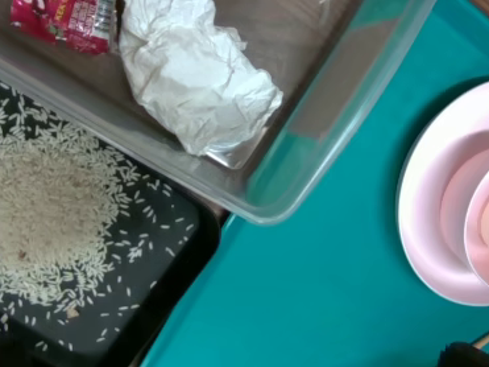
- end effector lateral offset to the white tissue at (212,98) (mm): left 14
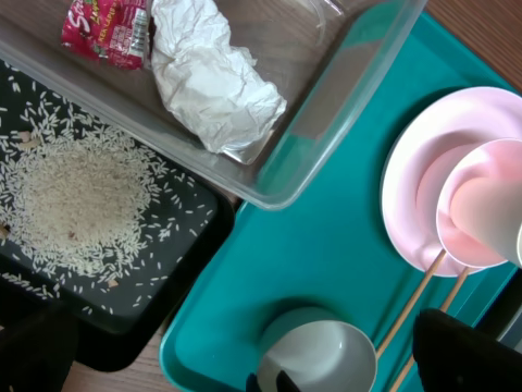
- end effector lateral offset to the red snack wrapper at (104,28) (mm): left 104
